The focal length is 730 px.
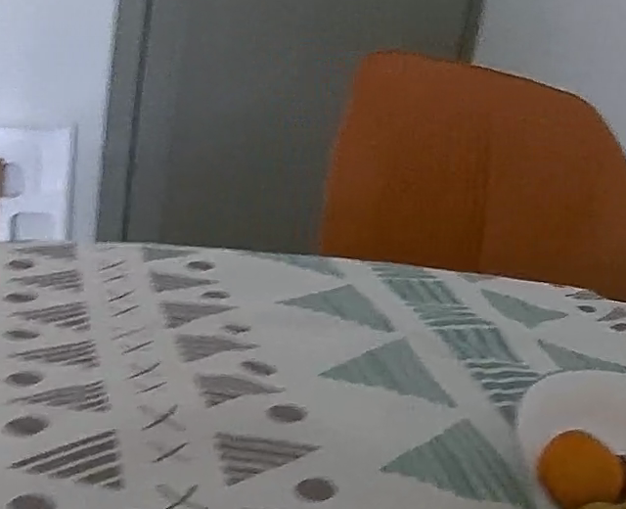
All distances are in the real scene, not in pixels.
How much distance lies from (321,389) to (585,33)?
1.296m

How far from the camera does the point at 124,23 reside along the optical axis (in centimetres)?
156.1

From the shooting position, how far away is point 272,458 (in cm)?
32.7

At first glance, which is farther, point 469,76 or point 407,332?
point 469,76

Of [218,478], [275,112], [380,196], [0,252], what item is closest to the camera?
[218,478]

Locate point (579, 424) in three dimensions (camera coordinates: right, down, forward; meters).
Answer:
(0.150, 0.088, 0.376)

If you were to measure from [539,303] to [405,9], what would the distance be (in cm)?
132.6

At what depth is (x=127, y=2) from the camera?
1.545 m

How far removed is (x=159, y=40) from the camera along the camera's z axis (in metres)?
1.602

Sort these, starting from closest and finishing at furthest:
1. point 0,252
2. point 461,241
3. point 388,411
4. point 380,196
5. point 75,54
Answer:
1. point 388,411
2. point 0,252
3. point 380,196
4. point 461,241
5. point 75,54

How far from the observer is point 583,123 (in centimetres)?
91.9

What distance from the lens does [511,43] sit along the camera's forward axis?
167.1cm

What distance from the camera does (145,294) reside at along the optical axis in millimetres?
457

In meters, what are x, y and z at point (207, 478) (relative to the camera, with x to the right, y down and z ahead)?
(-0.045, 0.098, 0.307)

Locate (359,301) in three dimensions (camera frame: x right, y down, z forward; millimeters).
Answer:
(32, 33, 508)

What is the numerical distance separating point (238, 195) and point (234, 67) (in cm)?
31.8

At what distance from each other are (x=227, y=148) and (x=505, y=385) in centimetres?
137.7

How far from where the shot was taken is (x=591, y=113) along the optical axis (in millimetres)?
932

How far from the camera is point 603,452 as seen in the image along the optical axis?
1.054 ft

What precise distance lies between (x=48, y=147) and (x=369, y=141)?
1.068 meters

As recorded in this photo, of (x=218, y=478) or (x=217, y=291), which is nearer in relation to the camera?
(x=218, y=478)

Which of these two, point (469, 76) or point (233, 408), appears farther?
point (469, 76)

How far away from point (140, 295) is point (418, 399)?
0.186m
